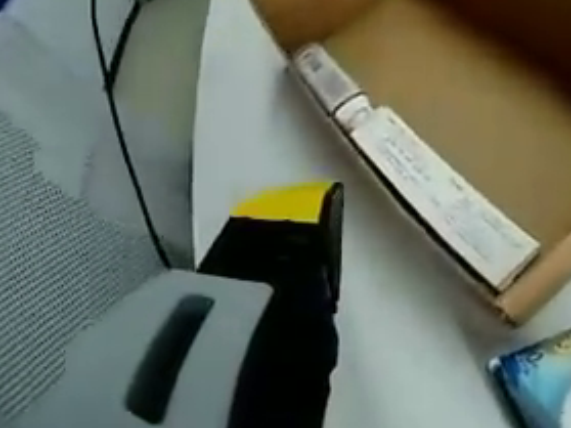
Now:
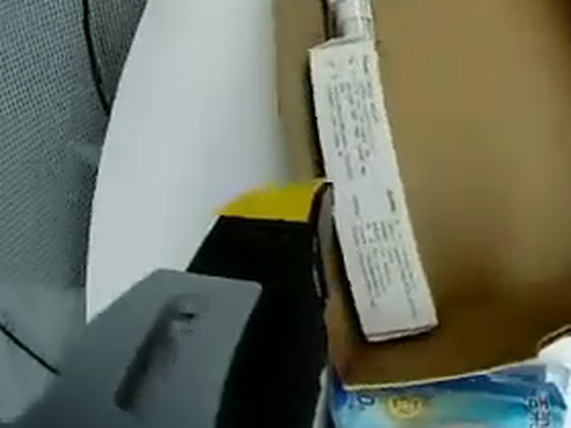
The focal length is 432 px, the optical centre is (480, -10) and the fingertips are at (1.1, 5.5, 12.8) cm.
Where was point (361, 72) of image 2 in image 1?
[392, 126]
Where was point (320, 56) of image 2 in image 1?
[359, 133]
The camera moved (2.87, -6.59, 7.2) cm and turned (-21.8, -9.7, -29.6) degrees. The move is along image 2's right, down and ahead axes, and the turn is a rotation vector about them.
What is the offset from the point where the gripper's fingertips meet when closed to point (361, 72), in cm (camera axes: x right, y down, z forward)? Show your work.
In image 1: (392, 126)
Lens distortion: small
Corrected for the turn = (392, 126) rotated by (21.8, 9.7, 29.6) degrees = (454, -77)
Parallax in y = -77 - 72 = -149 px
Pixels from centre = -77 - (-10) = -67 px
Depth = (focal length * move down - pixels from centre * move ahead) / parallax = (432 * (-6.59) - (-67) * 7.2) / (-149) = (-2846.88 - (-482.4)) / (-149) = -2364.48 / (-149) = 15.9 cm
Right of the camera ~ -4.6 cm
Down from the camera ~ 3.2 cm
Offset = (right, down, depth) - fingertips = (-4.6, 3.2, 15.9) - (1.1, 5.5, 12.8) = (-5.7, -2.3, 3.1) cm
Would closing now pinch that exact spot? no
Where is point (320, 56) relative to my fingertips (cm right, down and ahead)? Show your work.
In image 1: (359, 133)
Lens distortion: significant, but it mostly cancels in the depth
Corrected for the turn = (359, 133) rotated by (21.8, 9.7, 29.6) degrees = (425, -87)
Parallax in y = -87 - 56 = -143 px
Pixels from centre = -87 - (-10) = -77 px
Depth = (focal length * move down - pixels from centre * move ahead) / parallax = (432 * (-6.59) - (-77) * 7.2) / (-143) = (-2846.88 - (-554.4)) / (-143) = -2292.48 / (-143) = 16.0 cm
Right of the camera ~ -6.3 cm
Down from the camera ~ 2.6 cm
Offset = (right, down, depth) - fingertips = (-6.3, 2.6, 16.0) - (1.1, 5.5, 12.8) = (-7.4, -2.9, 3.2) cm
Would closing now pinch that exact spot? no
